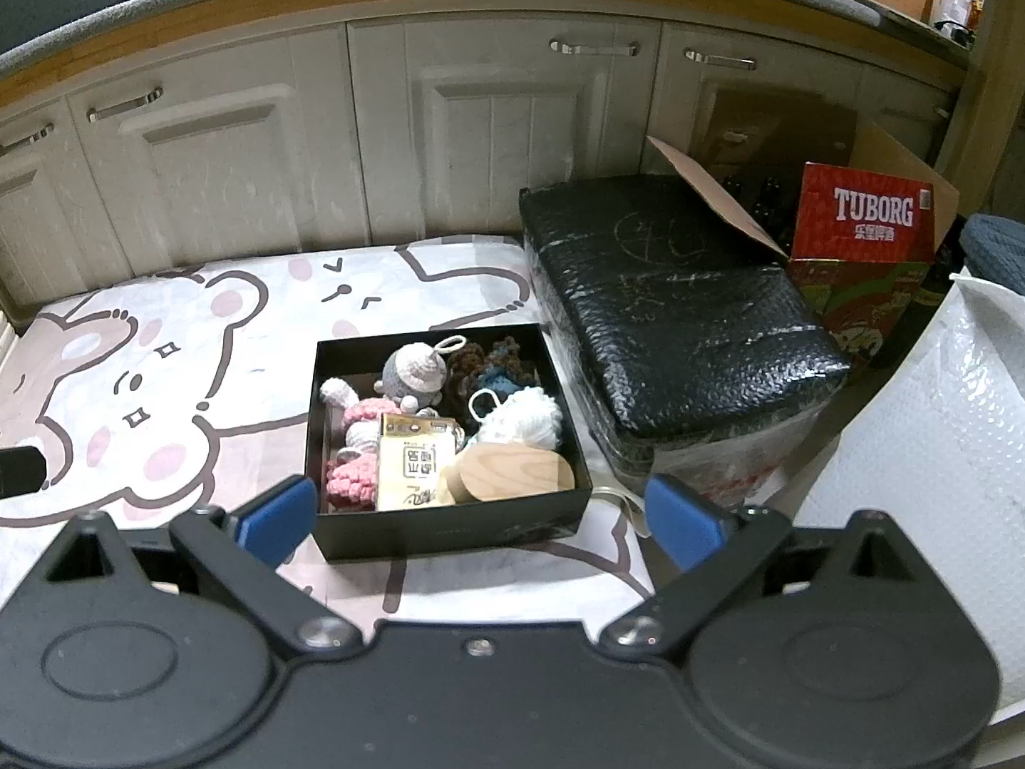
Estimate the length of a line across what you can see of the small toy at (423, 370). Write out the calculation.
Physical size ≈ 5.0 cm
Opposite edges: (390, 356), (445, 380)
Size in the image = √((445 - 390)² + (380 - 356)²) = 60 px
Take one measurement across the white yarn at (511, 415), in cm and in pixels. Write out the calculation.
Physical size ≈ 7.6 cm
Opposite edges: (470, 412), (562, 420)
Size in the image = √((562 - 470)² + (420 - 412)²) = 92 px
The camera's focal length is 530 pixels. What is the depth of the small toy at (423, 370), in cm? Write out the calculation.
Distance from the camera = focal length × physical size / size in the image = 530 × 5.0 / 60 = 44.2 cm
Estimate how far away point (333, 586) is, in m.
0.354
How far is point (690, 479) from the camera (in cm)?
44.8
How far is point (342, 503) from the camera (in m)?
0.372
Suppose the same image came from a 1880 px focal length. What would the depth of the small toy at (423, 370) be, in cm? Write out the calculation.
Distance from the camera = focal length × physical size / size in the image = 1880 × 5.0 / 60 = 156.7 cm
